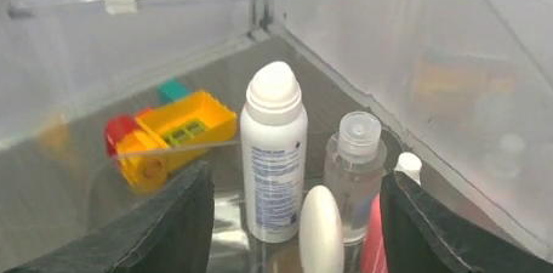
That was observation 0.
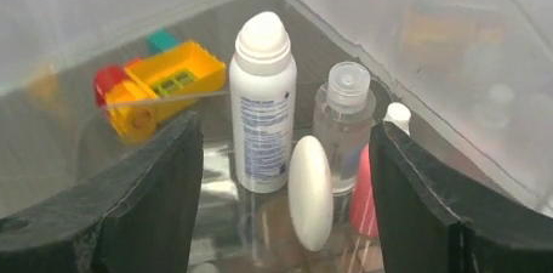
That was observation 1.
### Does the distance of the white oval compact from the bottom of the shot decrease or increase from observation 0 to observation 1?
increase

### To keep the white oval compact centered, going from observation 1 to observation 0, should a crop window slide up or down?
down

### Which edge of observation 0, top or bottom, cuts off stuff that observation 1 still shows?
bottom

